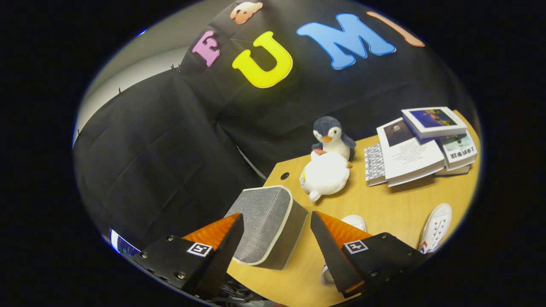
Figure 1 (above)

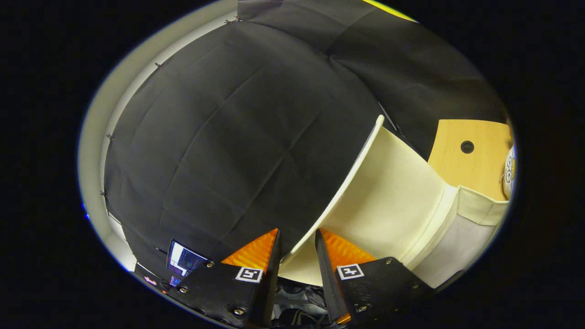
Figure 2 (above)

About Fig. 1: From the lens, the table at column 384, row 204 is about 27.4 centimeters away.
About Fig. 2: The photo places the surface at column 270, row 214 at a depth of 69.5 centimeters.
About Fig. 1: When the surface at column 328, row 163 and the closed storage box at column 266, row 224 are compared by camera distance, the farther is the surface at column 328, row 163.
